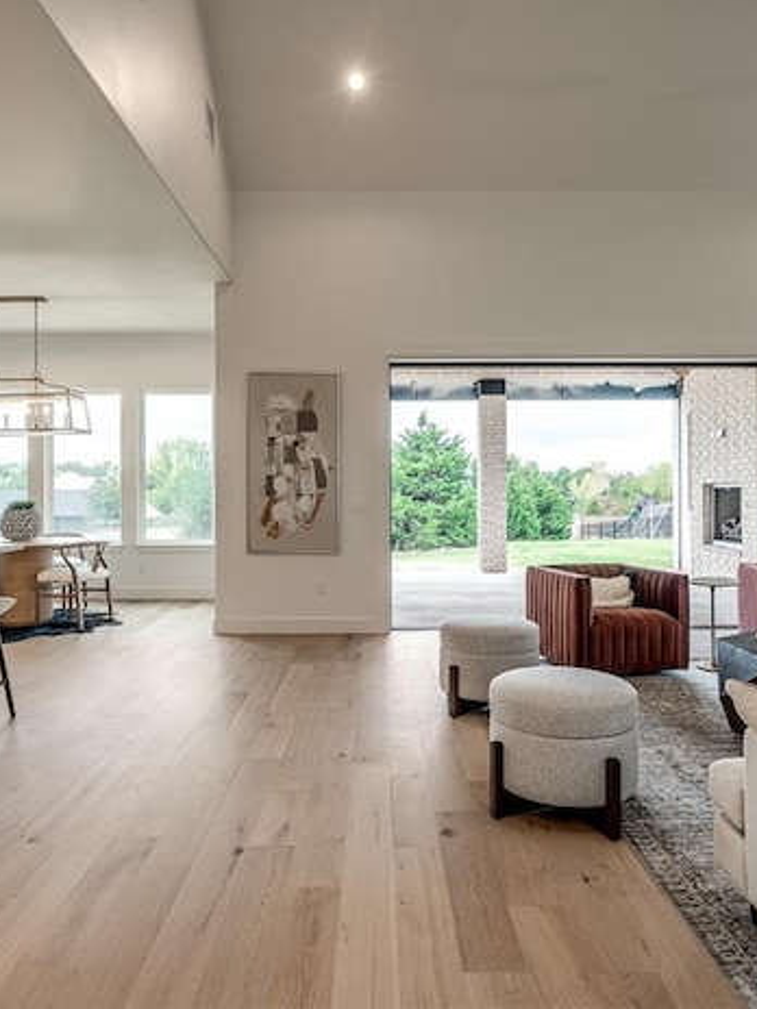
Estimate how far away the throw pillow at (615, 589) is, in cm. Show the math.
Endpoints: (591, 593), (634, 593)
True size ≈ 30.5 cm
Size in pixels = 634 - 591 = 43 px
Focal length ≈ 730 px
Depth = focal length · true size / size in pixels = 730 · 30.5 / 43 = 517.8 cm
